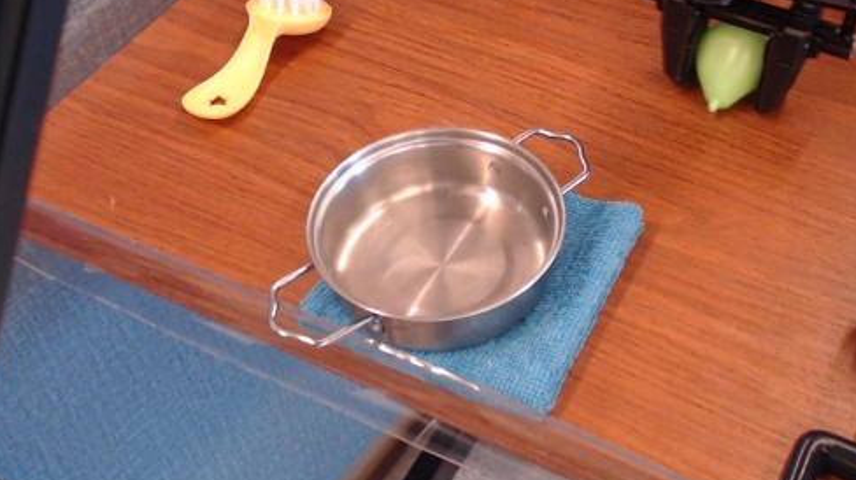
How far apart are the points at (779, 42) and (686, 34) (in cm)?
4.3
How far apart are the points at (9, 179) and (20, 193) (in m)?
0.003
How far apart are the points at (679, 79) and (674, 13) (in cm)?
3.8
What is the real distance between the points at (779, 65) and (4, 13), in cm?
36.4
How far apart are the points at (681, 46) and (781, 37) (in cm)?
4.9
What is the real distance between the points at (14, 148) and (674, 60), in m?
0.364
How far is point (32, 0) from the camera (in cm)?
15.2
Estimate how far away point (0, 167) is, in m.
0.158
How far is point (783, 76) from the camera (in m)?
0.470
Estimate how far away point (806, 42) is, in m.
0.453
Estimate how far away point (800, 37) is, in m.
0.453
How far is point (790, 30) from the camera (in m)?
0.454
